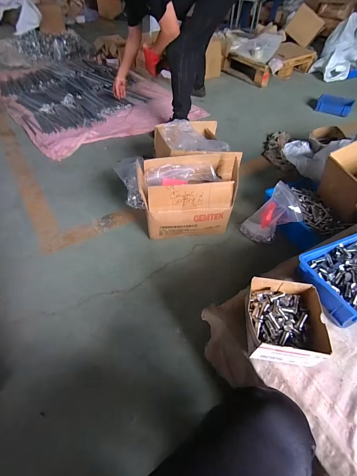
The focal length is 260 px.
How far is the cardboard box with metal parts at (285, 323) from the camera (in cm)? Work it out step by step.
Opposite edges: (289, 280), (289, 364)
Real size ~ 17.3 cm
Size in pixels = 364 - 280 = 84 px
Distance = focal length * real size / size in pixels = 260 * 17.3 / 84 = 53.5 cm
